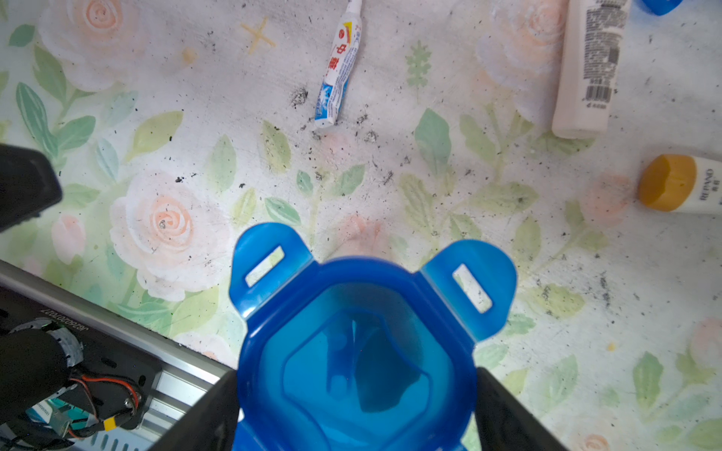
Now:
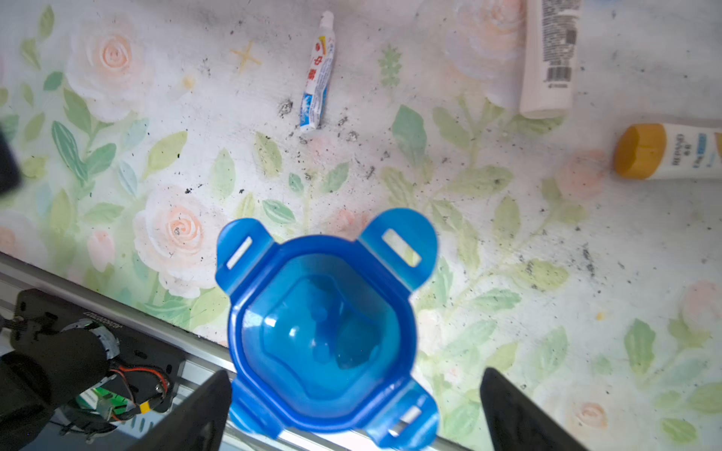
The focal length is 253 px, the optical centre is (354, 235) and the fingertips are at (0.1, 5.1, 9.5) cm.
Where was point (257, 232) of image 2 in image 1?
[292, 244]
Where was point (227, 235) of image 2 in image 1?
[249, 243]
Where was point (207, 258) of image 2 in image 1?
[196, 257]
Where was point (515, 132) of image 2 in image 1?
[543, 150]
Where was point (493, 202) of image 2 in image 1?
[515, 221]
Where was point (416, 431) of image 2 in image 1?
out of view
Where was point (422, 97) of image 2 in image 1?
[450, 103]
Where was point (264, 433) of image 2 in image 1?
out of view
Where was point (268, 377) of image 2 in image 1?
[285, 425]
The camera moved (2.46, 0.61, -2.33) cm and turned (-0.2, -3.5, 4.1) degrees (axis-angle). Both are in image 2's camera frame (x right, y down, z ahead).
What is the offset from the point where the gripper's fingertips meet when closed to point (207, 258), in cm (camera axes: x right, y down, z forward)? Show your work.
In image 1: (196, 257)
Lens distortion: small
With the camera's turn undone = (196, 257) rotated by (0.2, 3.5, -4.1) degrees = (219, 266)
Parallax in x = 219 − 207 = 12 px
Pixels from centre = 219 − 354 = -135 px
Depth = (focal length × move right − pixels from centre × move ahead) / parallax = (253 × 2.46 − (-135) × (-2.33)) / 12 = (622.38 − 314.55) / 12 = 307.83 / 12 = 25.7 cm
Right of the camera = (x − centre x) × depth / focal length = (207 − 354) × 25.7 / 253 = -14.9 cm
Down from the camera = (y − centre y) × depth / focal length = (258 − 235) × 25.7 / 253 = 2.3 cm
From the fingertips = (right, down, depth) − fingertips = (-14.9, 2.3, 25.7) − (0.1, 5.1, 9.5) = (-15.0, -2.8, 16.2) cm
Would the fingertips close on that exact spot? no
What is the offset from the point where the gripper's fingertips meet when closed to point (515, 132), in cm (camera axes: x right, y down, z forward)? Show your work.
In image 1: (543, 150)
Lens distortion: small
With the camera's turn undone = (543, 150) rotated by (0.2, 3.5, -4.1) degrees = (561, 130)
Parallax in x = 561 − 515 = 46 px
Pixels from centre = 561 − 354 = 207 px
Depth = (focal length × move right − pixels from centre × move ahead) / parallax = (253 × 2.46 − 207 × (-2.33)) / 46 = (622.38 − (-482.31)) / 46 = 1104.69 / 46 = 24.0 cm
Right of the camera ≈ 15.4 cm
Down from the camera ≈ -9.1 cm
From the fingertips = (right, down, depth) − fingertips = (15.4, -9.1, 24.0) − (0.1, 5.1, 9.5) = (15.3, -14.2, 14.5) cm
Would the fingertips close on that exact spot? no
